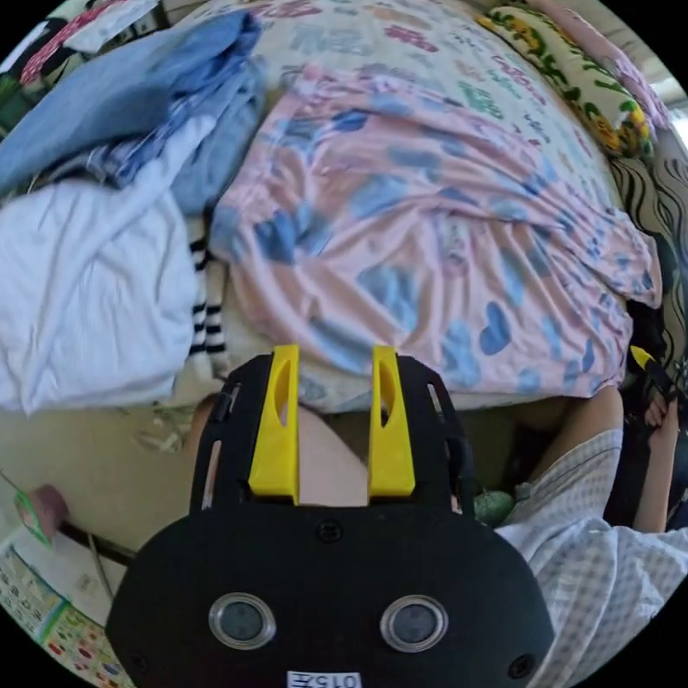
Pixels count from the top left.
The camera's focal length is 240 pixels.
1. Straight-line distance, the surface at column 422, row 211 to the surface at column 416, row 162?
0.055 m
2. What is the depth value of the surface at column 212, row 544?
0.040 m
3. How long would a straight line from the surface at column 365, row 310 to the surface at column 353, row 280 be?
0.025 m
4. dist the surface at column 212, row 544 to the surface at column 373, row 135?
0.297 m
